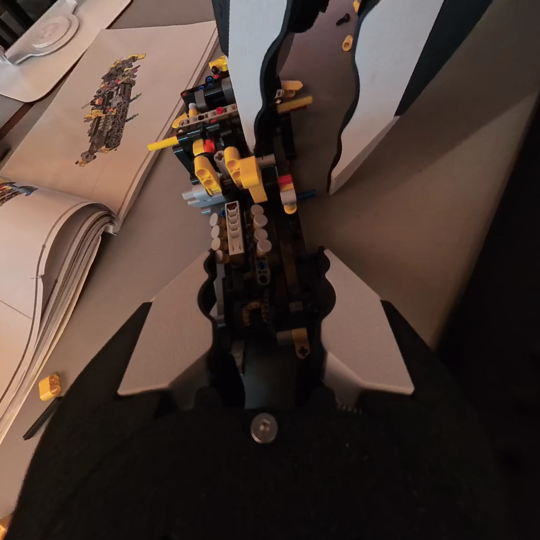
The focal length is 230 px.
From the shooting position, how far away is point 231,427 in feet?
0.163

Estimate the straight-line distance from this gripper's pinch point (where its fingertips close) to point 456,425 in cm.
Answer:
12.0

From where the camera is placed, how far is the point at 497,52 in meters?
0.175

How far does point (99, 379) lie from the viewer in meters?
0.063

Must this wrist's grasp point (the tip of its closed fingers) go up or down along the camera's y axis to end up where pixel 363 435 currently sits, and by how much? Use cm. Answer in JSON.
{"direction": "down", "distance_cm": 5.0}

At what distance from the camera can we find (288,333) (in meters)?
0.119

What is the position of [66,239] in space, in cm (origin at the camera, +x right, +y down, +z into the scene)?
(-15.2, -2.3, 16.9)

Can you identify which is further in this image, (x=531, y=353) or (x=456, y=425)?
(x=531, y=353)

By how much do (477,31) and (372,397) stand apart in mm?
295

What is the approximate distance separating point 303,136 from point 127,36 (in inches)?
11.86

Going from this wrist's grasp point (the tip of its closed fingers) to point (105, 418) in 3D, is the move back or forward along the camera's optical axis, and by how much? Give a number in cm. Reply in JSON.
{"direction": "back", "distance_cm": 9.8}

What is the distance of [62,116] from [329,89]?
0.989ft

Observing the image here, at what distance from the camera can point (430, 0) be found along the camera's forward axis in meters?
0.076

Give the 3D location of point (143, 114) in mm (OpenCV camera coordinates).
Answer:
(-131, -162, 235)

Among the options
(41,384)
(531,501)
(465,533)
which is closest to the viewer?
(465,533)

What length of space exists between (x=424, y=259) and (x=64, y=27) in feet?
1.764

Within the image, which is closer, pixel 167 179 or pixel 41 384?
pixel 41 384

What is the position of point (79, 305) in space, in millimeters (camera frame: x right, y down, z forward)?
(-151, 29, 180)

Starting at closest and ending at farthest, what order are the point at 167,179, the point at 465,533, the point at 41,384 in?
the point at 465,533 < the point at 41,384 < the point at 167,179

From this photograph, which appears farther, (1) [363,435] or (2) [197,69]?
(2) [197,69]

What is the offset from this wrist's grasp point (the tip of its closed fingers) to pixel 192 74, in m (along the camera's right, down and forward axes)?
(-0.082, -0.193, 0.088)

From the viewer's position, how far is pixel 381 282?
0.462 feet

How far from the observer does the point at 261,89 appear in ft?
0.386

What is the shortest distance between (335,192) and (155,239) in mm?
147

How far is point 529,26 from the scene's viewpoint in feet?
0.578

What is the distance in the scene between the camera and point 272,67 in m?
0.116
